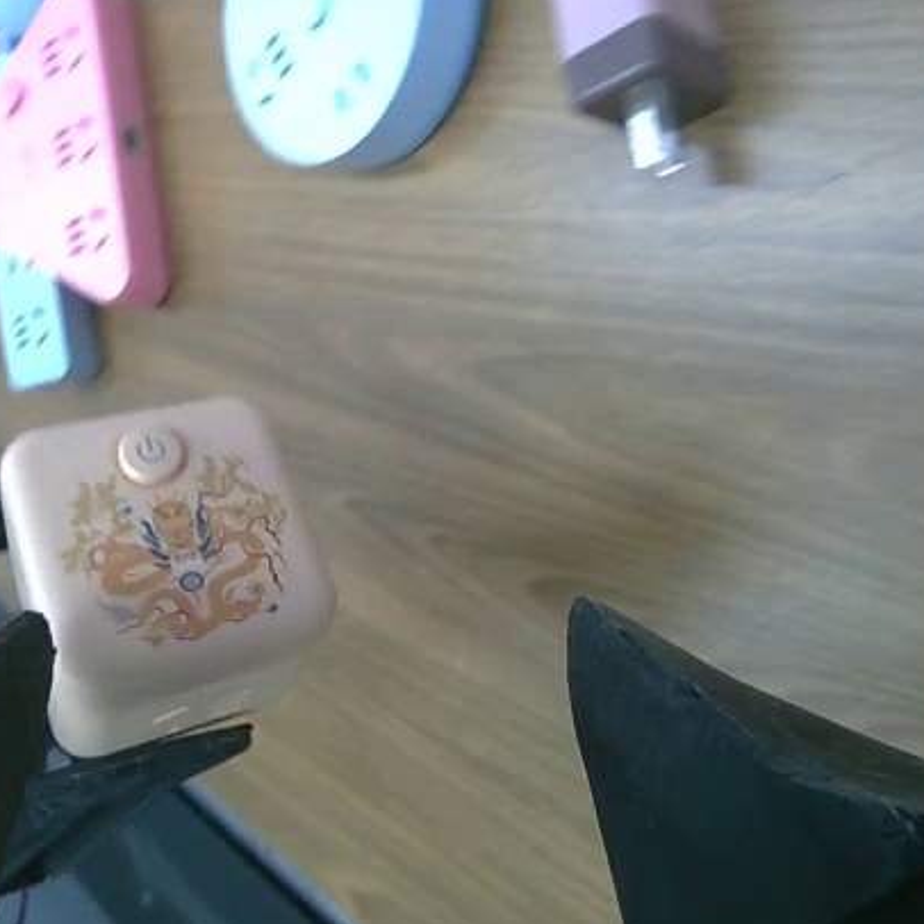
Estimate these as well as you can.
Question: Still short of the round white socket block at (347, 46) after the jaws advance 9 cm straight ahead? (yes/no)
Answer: yes

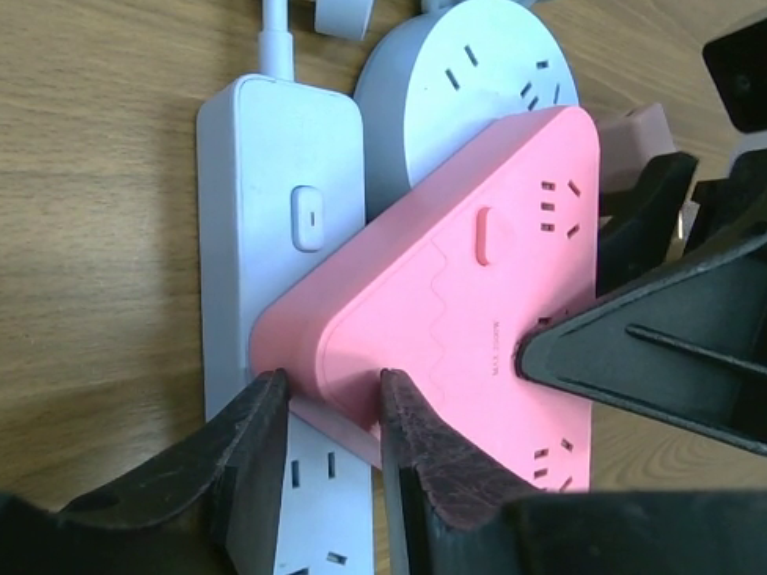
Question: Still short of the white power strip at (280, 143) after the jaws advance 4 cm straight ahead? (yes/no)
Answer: yes

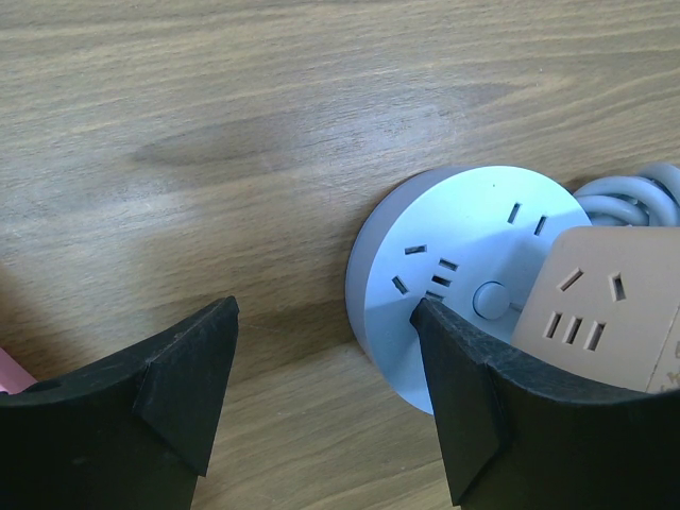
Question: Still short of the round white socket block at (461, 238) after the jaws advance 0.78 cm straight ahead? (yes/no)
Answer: yes

